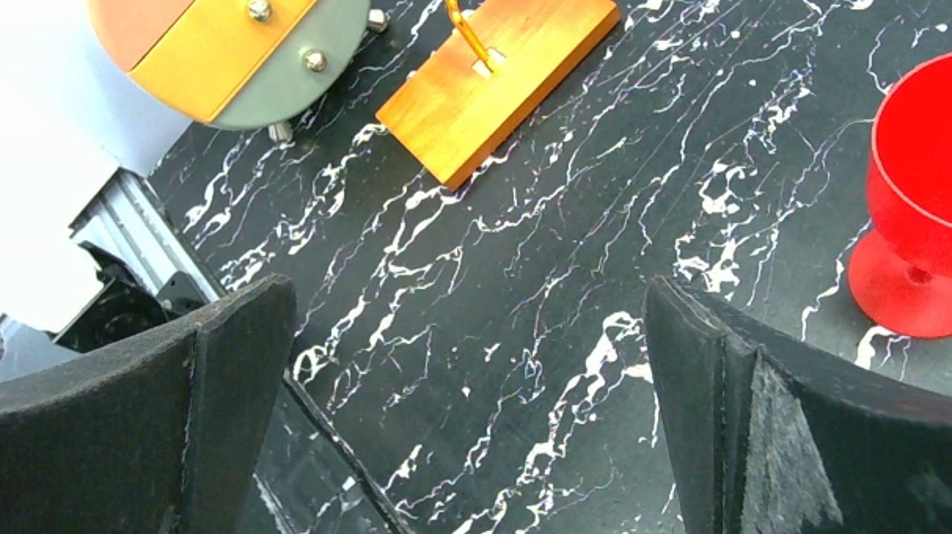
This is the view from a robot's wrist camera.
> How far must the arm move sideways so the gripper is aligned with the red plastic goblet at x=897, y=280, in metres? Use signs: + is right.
0.246
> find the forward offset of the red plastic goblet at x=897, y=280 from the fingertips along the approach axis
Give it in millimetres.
116
